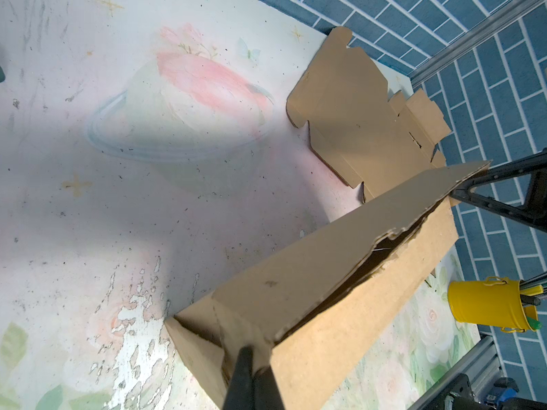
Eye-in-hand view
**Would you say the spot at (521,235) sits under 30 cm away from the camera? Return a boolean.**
False

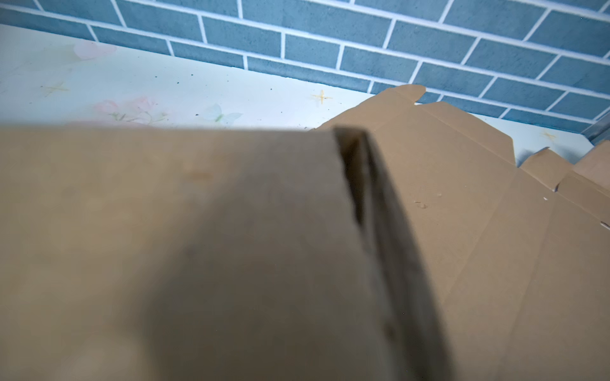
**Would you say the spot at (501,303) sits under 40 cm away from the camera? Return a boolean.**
True

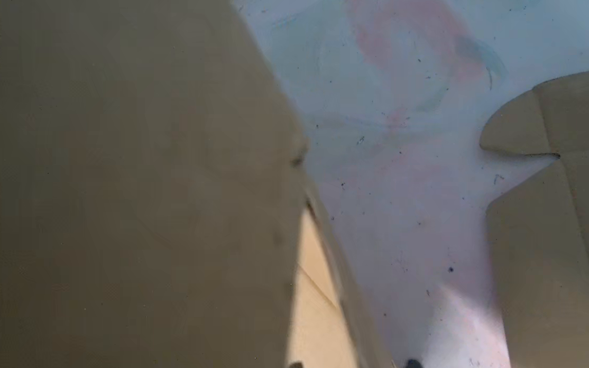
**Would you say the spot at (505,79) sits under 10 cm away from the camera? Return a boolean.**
False

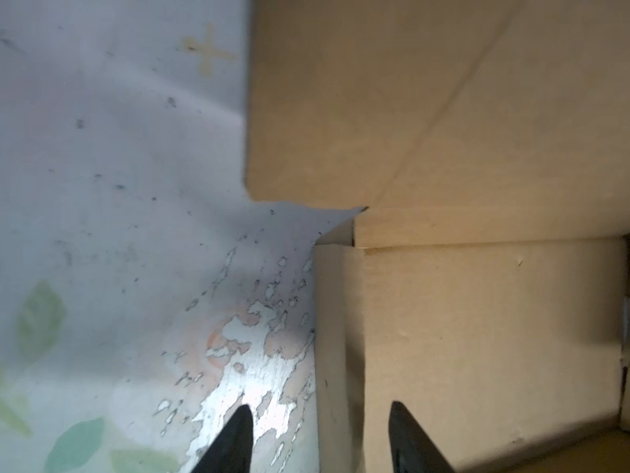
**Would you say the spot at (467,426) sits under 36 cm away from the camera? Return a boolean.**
True

